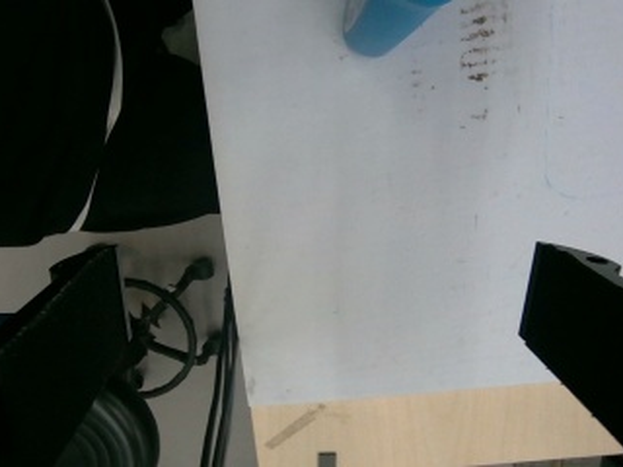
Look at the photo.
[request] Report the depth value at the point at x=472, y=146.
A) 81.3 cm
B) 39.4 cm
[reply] B
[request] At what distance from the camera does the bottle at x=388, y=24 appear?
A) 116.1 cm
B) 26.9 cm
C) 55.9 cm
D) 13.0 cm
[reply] B
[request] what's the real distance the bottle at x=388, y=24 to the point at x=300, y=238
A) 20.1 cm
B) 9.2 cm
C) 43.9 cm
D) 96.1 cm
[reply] A
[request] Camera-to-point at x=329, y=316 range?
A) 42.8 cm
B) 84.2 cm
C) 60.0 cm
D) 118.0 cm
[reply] A
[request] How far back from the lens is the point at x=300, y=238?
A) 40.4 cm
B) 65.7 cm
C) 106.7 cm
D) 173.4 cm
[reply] A
